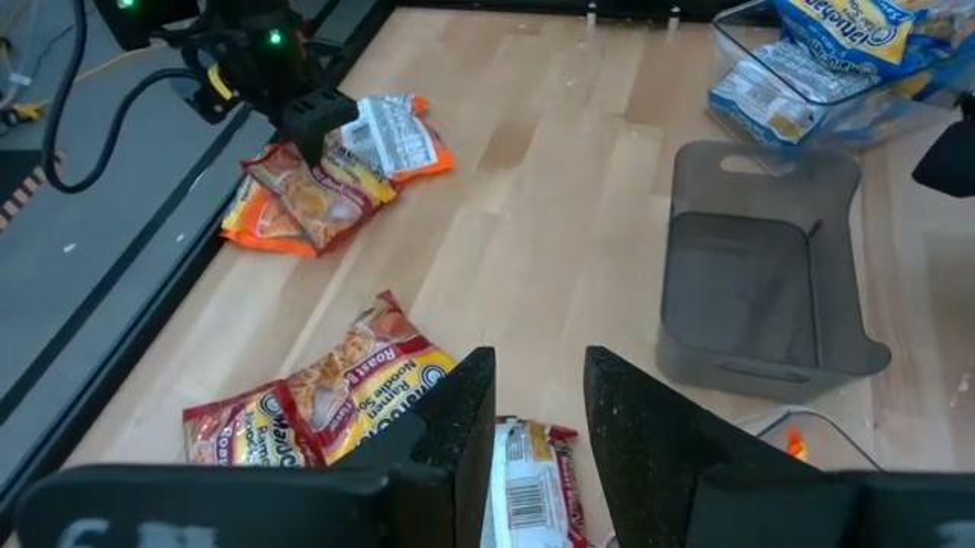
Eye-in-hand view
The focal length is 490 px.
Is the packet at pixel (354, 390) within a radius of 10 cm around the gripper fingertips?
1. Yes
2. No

2. No

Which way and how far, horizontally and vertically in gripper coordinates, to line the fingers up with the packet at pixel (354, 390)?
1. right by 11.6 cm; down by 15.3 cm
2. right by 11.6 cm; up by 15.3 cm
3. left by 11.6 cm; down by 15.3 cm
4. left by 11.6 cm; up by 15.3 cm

3. left by 11.6 cm; down by 15.3 cm

